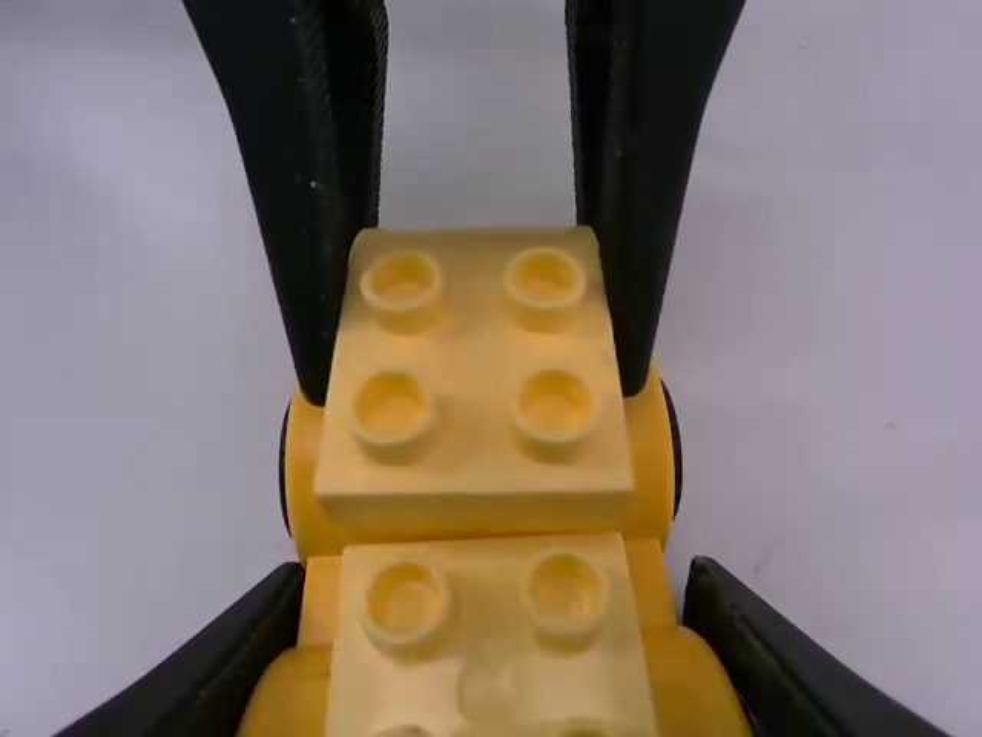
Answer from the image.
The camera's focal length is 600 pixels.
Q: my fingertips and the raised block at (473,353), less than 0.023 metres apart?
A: nope
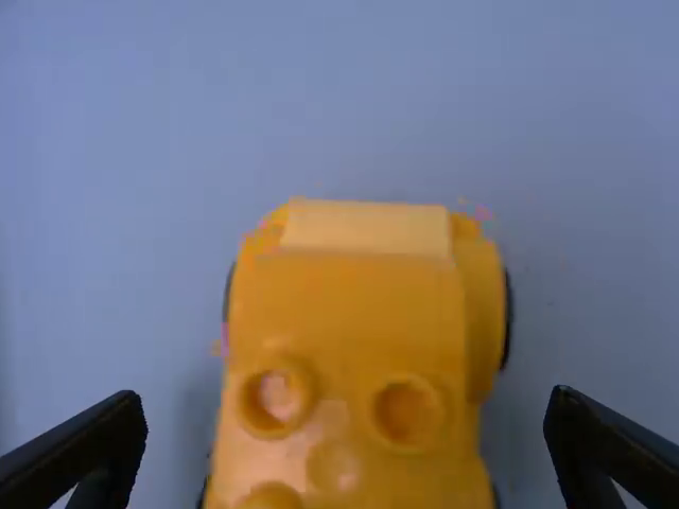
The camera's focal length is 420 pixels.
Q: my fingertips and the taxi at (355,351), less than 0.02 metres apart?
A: nope
